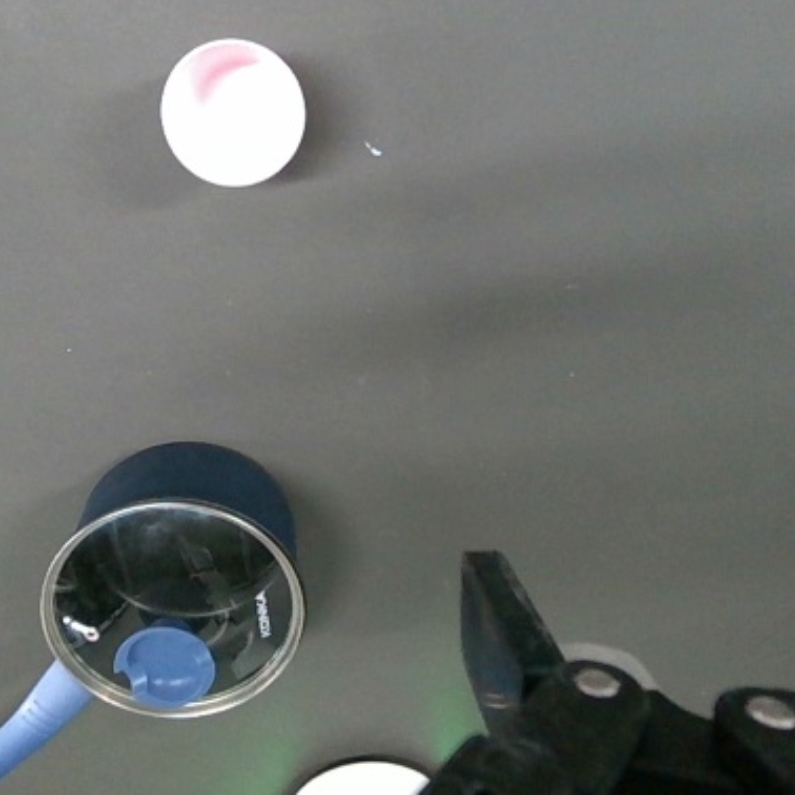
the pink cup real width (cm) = 7.6
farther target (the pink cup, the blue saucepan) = blue saucepan
